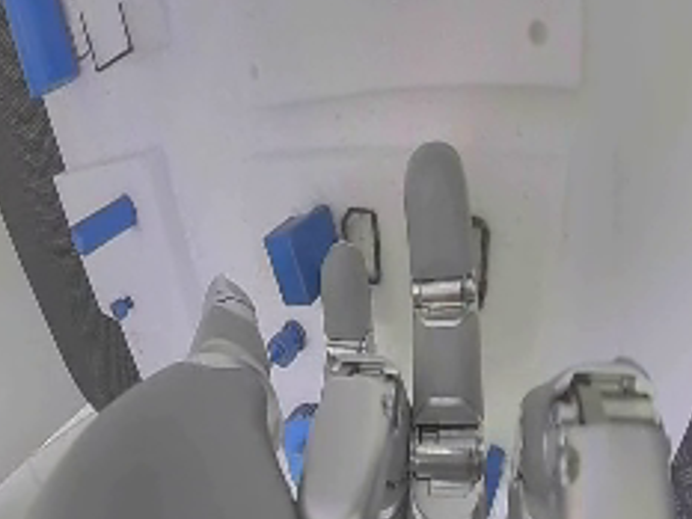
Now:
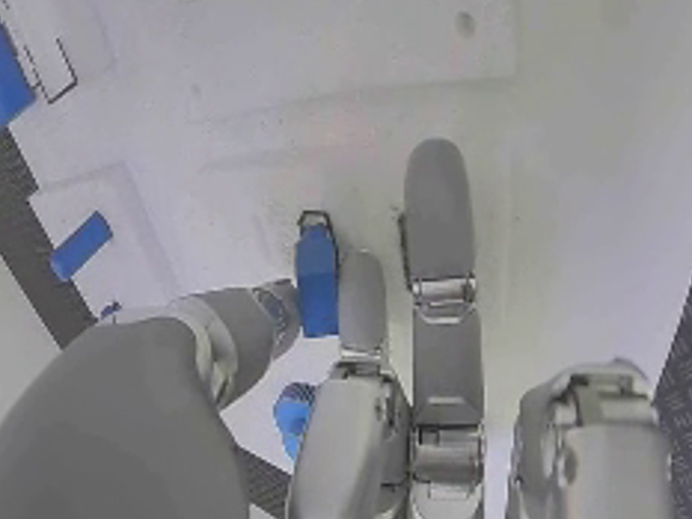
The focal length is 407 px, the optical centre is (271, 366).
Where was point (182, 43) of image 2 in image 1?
[249, 22]
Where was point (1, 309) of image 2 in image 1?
[2, 303]
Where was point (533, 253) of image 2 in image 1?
[578, 272]
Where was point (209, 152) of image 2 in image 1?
[256, 141]
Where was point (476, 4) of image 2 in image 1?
[548, 15]
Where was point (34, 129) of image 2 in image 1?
[72, 103]
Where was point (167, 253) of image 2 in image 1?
[192, 248]
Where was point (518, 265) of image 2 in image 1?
[562, 283]
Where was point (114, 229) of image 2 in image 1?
[140, 215]
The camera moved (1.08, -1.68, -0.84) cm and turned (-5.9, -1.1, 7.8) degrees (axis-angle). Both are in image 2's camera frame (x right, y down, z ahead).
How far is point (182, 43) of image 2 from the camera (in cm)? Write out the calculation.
Same point in image 1: (249, 22)
Lens distortion: too large to triangulate
Estimated depth ≈ 11.7 cm
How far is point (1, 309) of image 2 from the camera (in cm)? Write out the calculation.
Same point in image 1: (2, 303)
Lens distortion: too large to triangulate
Estimated depth ≈ 123.3 cm
